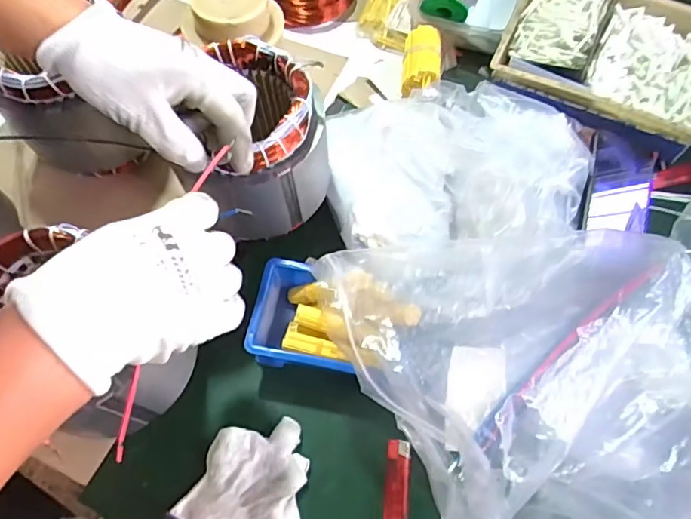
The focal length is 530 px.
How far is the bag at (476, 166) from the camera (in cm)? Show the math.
Edges: (330, 179), (593, 158)
Real span ≈ 27.8 cm
Span in the image = √((593 - 330)² + (179 - 158)²) = 264 px
Distance from the camera = focal length · real span / span in the image = 530 · 27.8 / 264 = 55.8 cm
